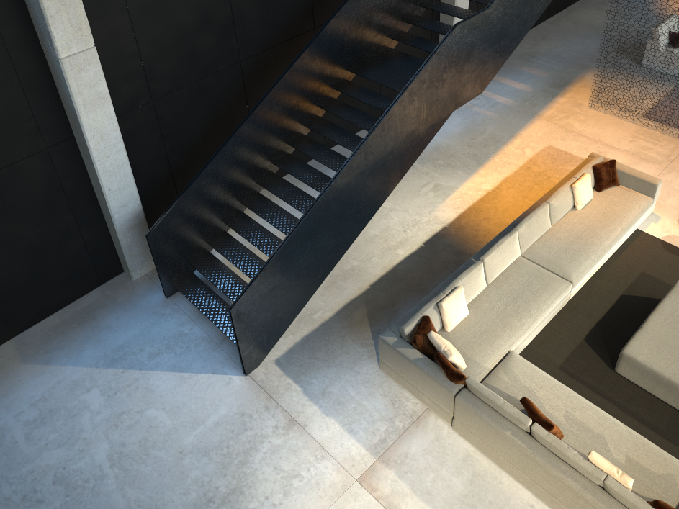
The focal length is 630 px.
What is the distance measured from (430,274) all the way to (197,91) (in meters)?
3.96

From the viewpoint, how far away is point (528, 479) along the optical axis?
630 cm

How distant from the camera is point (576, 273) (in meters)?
7.88

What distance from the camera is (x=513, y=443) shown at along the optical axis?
616 centimetres

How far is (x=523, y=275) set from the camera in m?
7.88

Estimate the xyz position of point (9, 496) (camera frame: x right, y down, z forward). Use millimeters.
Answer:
(-3315, 2396, 6703)

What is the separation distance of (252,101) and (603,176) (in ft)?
16.7

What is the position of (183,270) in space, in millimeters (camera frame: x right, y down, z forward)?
(-2060, 201, 8453)

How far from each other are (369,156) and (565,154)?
14.9ft

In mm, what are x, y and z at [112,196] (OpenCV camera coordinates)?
(-2799, -717, 7736)

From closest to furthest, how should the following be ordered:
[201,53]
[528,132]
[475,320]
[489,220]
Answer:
[475,320], [201,53], [489,220], [528,132]

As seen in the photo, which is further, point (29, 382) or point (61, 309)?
point (61, 309)

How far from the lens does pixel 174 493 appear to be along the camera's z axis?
261 inches

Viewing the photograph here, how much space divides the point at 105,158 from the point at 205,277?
1.99 meters

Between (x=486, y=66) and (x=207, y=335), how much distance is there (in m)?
4.96

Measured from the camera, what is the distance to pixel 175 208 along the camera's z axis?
782 cm

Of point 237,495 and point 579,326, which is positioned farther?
point 579,326

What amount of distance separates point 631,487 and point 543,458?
716 mm

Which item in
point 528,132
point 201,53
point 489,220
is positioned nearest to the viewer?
point 201,53

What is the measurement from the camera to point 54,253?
795 cm

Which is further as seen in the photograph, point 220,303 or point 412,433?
point 220,303

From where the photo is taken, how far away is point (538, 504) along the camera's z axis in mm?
6347

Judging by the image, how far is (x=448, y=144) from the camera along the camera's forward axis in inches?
420
